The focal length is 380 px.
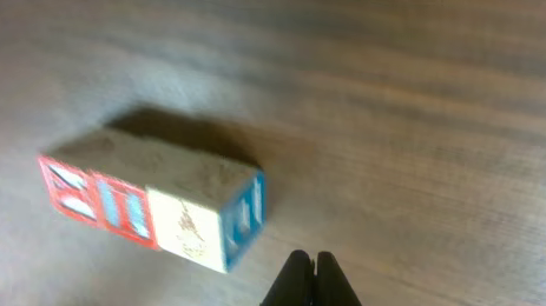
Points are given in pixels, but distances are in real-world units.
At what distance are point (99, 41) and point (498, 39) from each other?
153mm

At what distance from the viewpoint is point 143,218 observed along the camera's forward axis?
15.3cm

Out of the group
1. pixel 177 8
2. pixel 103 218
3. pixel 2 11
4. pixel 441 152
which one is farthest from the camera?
pixel 2 11

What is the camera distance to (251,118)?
147mm

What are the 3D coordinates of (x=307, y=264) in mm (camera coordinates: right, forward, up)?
(8, 85, -24)

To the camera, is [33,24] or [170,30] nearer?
[170,30]

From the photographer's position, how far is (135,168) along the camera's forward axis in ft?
0.513

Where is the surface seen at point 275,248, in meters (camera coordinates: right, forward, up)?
(0.002, 0.173, -0.042)

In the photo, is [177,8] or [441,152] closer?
[441,152]

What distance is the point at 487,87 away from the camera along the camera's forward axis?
0.102 m

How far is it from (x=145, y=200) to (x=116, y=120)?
2.23 inches

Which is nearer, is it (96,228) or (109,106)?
(109,106)

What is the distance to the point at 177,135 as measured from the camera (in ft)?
0.561

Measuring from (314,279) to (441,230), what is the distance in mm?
68

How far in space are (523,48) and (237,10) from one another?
0.088 metres

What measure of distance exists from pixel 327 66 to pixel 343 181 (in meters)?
0.043

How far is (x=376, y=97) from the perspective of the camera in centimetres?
11.9

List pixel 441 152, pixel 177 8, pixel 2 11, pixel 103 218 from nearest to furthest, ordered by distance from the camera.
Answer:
pixel 441 152
pixel 177 8
pixel 103 218
pixel 2 11

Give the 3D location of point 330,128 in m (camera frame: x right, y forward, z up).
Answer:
(0.020, 0.132, 0.008)

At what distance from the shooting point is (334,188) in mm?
143

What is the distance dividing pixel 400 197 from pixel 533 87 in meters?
0.055

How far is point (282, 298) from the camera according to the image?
69mm

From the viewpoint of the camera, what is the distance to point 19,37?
19.3cm
